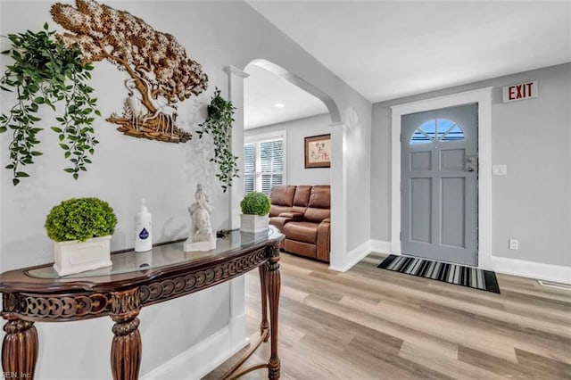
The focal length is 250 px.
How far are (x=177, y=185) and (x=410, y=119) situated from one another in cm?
334

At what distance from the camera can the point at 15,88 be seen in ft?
2.87

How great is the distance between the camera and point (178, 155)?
1.36m

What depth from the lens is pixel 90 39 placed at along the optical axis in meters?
1.04

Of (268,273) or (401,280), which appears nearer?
(268,273)

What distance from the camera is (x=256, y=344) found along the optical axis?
5.45ft

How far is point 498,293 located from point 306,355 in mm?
2133

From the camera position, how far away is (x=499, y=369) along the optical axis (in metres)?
1.47

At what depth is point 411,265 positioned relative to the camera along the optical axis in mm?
3230

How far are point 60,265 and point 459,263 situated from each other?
3848 millimetres

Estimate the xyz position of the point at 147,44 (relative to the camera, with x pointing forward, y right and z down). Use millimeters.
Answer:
(1221, -671, -710)

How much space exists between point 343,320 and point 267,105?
10.5 ft

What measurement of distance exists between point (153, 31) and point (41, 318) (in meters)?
1.27

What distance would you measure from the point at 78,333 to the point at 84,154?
0.73 metres

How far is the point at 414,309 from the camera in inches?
85.3

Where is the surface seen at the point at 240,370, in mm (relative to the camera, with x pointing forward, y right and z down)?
(1459, -262, 1050)

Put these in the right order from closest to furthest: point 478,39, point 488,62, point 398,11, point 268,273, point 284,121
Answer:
point 268,273
point 398,11
point 478,39
point 488,62
point 284,121

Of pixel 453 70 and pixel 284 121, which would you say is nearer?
pixel 453 70

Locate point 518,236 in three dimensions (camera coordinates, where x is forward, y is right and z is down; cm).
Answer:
(288, 268, 54)

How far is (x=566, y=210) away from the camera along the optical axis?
2631 millimetres

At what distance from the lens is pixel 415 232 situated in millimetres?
3510

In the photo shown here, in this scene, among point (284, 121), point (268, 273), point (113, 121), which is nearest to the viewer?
point (113, 121)

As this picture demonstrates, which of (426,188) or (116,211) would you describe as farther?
(426,188)
